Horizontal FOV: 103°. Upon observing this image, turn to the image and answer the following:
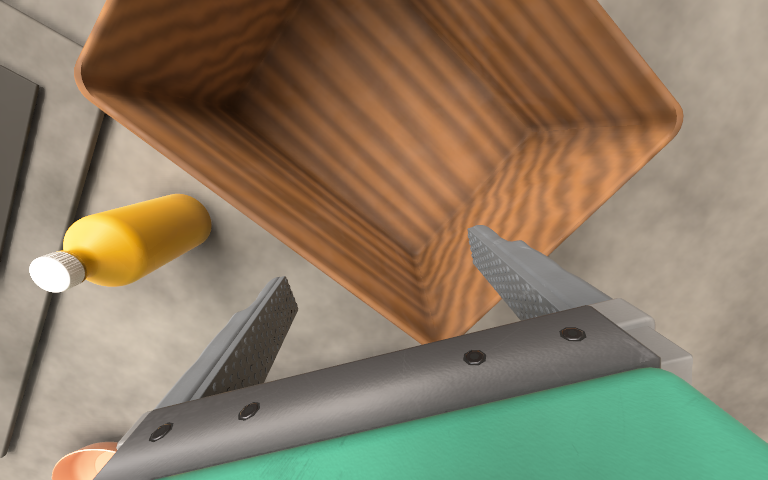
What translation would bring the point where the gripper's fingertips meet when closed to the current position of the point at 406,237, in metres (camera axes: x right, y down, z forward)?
(0.040, -0.022, 0.327)

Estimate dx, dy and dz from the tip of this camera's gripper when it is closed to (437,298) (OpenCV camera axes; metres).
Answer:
(0.072, 0.058, 0.210)

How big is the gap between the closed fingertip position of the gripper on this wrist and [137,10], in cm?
29.1

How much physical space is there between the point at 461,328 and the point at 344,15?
430 millimetres

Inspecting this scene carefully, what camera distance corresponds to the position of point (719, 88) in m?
0.46

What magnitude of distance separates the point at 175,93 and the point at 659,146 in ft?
1.59

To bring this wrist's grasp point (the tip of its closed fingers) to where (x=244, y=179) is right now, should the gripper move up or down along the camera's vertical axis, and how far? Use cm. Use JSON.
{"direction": "up", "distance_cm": 8.1}

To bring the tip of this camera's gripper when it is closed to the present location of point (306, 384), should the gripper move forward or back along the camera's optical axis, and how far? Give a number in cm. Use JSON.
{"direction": "back", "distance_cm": 11.4}

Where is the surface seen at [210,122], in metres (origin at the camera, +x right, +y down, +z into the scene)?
(-0.205, -0.139, 0.362)

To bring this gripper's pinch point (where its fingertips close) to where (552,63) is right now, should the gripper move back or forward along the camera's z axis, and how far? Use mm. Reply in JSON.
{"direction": "forward", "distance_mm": 131}

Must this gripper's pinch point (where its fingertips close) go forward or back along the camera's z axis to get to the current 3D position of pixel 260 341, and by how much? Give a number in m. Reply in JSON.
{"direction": "back", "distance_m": 0.048}

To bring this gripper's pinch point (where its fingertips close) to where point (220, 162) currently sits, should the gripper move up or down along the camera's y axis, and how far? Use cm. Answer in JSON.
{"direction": "up", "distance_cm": 9.6}

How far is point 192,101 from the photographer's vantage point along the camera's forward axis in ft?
1.20

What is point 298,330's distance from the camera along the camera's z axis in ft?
1.89

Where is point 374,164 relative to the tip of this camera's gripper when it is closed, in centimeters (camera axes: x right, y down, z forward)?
(-1.2, -13.5, 29.0)

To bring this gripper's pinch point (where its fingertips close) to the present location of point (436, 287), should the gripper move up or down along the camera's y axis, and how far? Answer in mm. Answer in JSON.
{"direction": "down", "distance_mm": 46}

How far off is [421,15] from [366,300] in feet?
1.26

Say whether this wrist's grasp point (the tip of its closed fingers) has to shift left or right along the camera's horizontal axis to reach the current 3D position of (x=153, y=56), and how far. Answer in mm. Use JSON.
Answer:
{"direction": "left", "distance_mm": 215}

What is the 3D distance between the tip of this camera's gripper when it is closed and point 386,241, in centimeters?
29.5

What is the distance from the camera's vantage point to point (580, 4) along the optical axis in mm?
240
